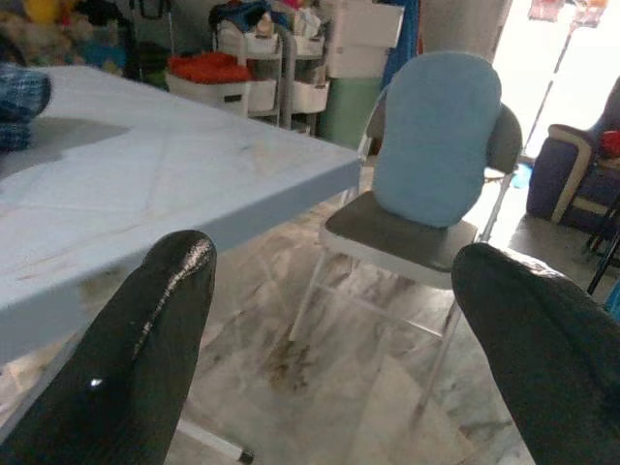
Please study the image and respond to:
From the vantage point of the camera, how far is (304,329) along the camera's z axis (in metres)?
1.20

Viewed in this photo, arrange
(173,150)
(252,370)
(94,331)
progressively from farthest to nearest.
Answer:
(252,370), (173,150), (94,331)

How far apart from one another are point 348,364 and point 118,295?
3.591ft

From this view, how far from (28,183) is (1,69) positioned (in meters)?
0.17

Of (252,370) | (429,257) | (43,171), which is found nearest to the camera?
(43,171)

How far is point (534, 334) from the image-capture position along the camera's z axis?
0.07 metres

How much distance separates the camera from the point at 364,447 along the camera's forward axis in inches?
35.53

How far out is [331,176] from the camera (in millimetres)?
484

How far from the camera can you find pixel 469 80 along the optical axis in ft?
3.14

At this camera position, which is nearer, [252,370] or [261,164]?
[261,164]

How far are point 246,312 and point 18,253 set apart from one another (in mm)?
993

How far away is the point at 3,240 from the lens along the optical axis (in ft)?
0.96

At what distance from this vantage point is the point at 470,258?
9.7 cm

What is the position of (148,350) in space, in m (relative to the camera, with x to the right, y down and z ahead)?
(-0.026, 0.018, 0.062)

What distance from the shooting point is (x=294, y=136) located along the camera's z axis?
58.7 cm

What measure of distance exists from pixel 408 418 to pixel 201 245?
1.02 meters

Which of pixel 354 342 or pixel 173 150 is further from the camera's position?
pixel 354 342

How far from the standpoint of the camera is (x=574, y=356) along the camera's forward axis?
6.4cm

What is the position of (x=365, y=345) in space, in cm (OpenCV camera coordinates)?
(15.1, 32.9, 116.6)

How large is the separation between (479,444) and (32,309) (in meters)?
0.99

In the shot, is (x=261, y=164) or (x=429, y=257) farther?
(x=429, y=257)

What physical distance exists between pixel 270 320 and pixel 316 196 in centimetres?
83.2

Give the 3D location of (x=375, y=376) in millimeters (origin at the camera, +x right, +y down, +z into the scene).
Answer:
(165, 388, 1075)
